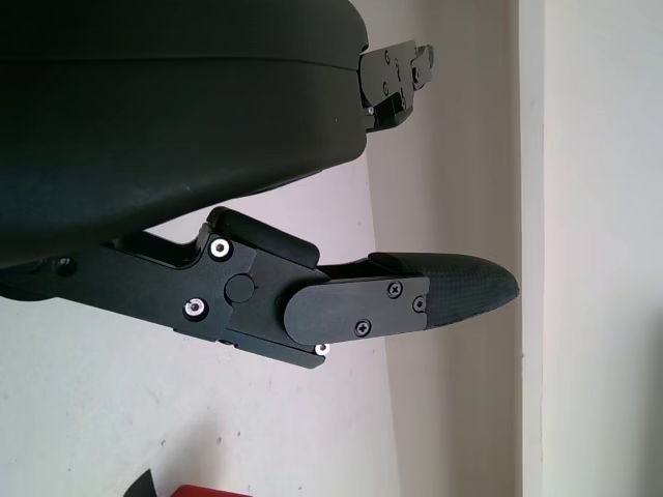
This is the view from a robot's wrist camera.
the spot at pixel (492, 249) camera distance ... 50.2 centimeters.
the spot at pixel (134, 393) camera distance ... 19.4 centimeters.
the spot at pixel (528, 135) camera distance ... 42.3 centimeters.
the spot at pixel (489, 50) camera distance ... 44.0 centimeters.
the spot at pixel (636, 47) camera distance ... 40.4 centimeters.
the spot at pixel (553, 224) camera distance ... 47.1 centimeters.
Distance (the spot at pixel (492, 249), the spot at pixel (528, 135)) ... 14.4 centimeters.
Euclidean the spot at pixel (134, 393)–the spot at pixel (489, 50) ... 46.1 centimeters.
